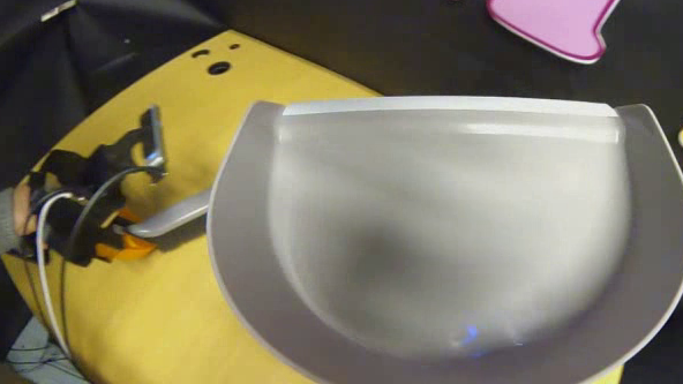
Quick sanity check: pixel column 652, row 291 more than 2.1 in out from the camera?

yes

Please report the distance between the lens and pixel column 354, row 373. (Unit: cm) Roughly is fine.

~12 cm

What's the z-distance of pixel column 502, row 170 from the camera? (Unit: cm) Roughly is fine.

~16 cm

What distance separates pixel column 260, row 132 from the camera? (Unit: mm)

~189 mm

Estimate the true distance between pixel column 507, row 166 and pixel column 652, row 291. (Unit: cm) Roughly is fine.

~9 cm

